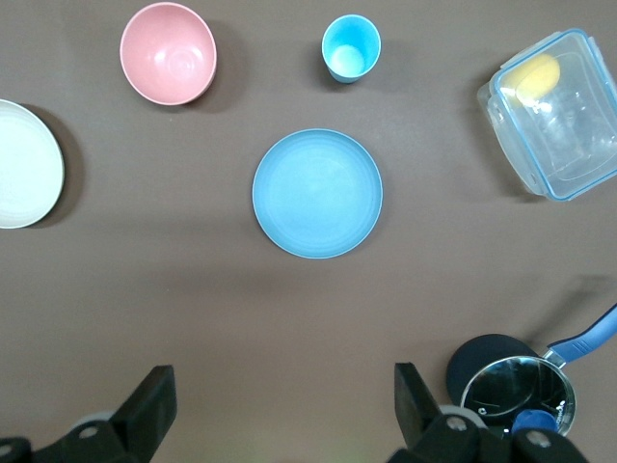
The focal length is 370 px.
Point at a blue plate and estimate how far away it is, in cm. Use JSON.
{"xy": [317, 194], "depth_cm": 58.5}
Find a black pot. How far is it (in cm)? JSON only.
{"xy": [516, 390], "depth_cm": 54.8}
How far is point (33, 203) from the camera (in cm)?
58.3
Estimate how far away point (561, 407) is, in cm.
54.4
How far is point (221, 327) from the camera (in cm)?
62.9
